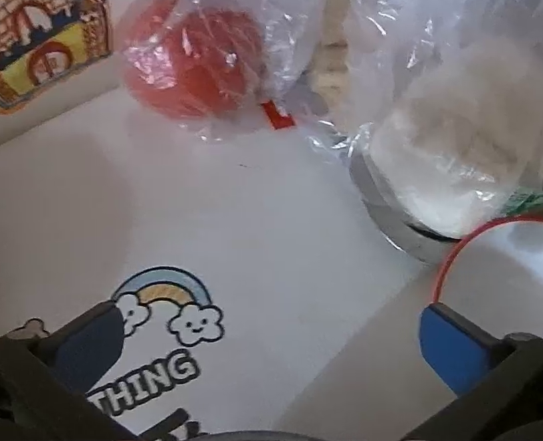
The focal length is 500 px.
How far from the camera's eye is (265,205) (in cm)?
24.1

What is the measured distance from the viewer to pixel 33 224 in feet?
0.79

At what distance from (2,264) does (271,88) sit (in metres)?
0.16

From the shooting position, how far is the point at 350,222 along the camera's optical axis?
0.23 meters

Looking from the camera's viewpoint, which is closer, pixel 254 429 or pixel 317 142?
pixel 254 429

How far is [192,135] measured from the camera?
0.26 metres

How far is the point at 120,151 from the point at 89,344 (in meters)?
0.17

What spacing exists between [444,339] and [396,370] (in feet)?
0.28

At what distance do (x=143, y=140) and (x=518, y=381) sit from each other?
23.0 cm

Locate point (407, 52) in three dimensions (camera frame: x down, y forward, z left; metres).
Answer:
(-0.066, 0.186, -0.054)

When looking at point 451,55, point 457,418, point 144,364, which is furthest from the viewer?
point 144,364

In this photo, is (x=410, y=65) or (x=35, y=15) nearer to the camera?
(x=410, y=65)

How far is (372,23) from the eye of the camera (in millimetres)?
215

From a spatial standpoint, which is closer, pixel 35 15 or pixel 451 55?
pixel 451 55

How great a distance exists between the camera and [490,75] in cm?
16.9

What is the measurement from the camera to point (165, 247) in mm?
232

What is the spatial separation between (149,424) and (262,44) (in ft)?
0.58

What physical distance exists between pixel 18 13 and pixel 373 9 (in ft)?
0.59

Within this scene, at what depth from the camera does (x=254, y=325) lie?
0.21 m

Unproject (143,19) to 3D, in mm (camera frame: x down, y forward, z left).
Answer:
(-95, 217, 61)

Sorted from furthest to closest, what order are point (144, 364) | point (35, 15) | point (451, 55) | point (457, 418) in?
point (35, 15) > point (144, 364) > point (451, 55) > point (457, 418)

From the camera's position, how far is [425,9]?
18.3 centimetres

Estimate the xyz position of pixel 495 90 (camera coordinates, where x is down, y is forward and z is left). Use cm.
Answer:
(-4.7, 16.8, -8.3)
